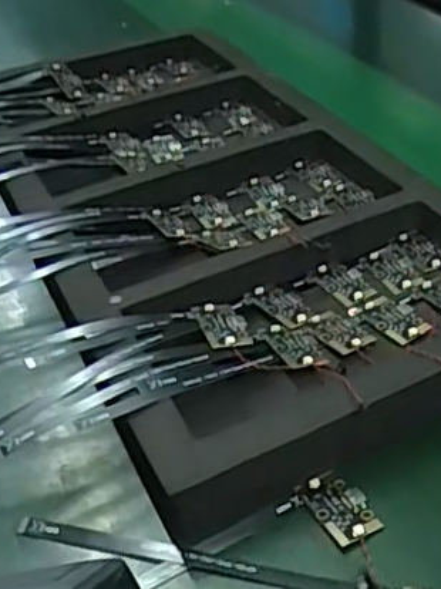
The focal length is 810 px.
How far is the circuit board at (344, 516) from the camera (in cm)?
33.5
